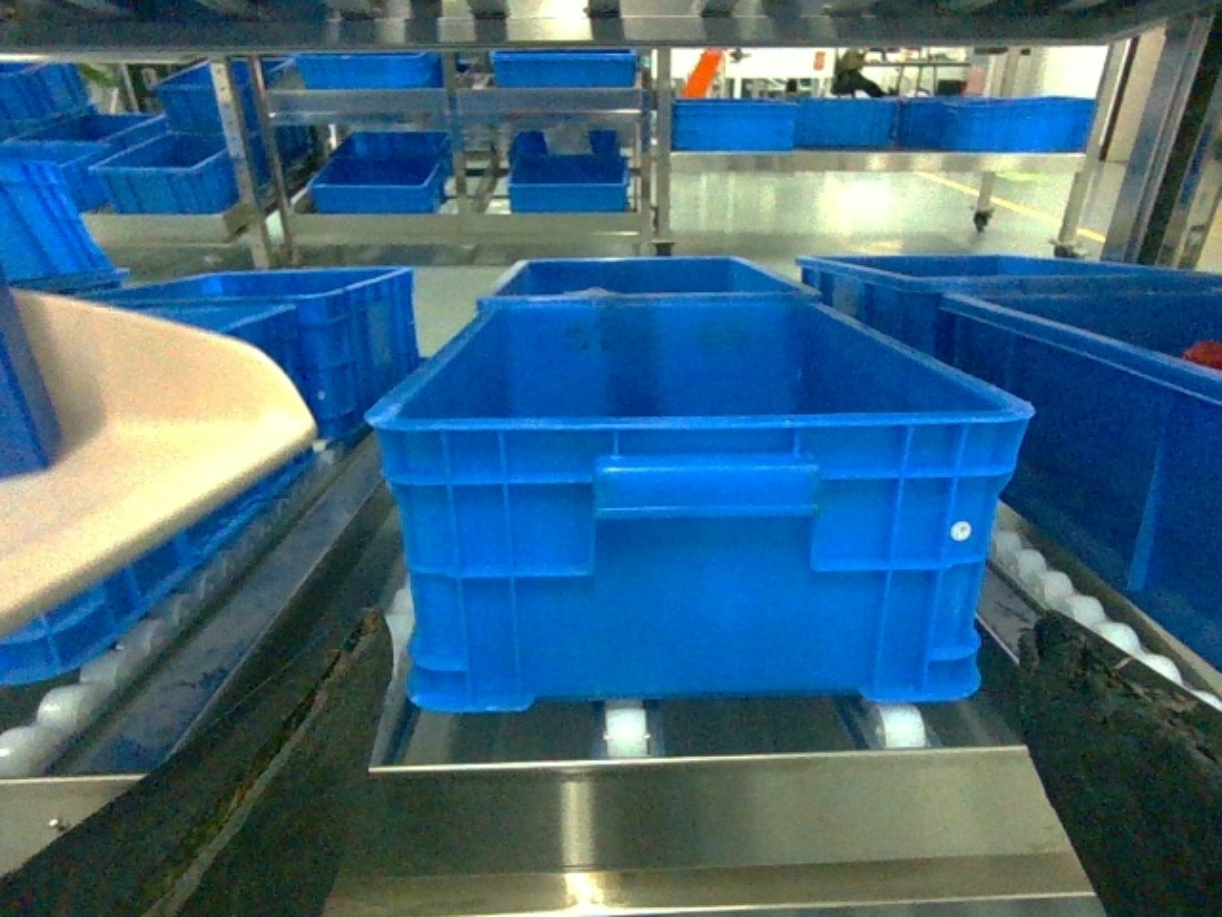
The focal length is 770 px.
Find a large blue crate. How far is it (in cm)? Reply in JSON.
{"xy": [680, 495], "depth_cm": 34.6}
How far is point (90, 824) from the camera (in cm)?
6.4
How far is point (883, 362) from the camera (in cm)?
54.3
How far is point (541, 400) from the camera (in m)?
0.77
